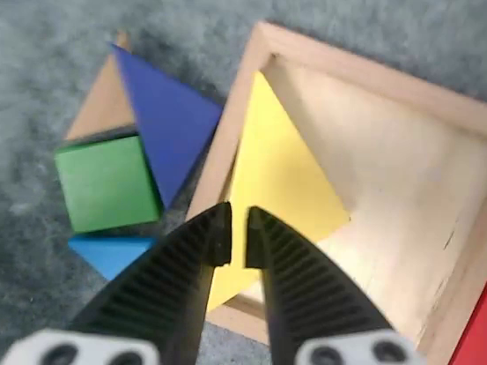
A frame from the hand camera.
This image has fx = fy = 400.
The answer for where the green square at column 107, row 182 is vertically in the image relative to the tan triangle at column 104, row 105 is down.
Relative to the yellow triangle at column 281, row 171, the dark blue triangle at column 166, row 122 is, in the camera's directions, 47 millimeters to the left, 20 millimeters up and 1 millimeter forward.
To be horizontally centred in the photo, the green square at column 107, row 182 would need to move right.
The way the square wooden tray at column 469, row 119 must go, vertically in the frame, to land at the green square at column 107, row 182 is down.
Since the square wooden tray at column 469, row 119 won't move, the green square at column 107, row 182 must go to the right in the image to meet it.
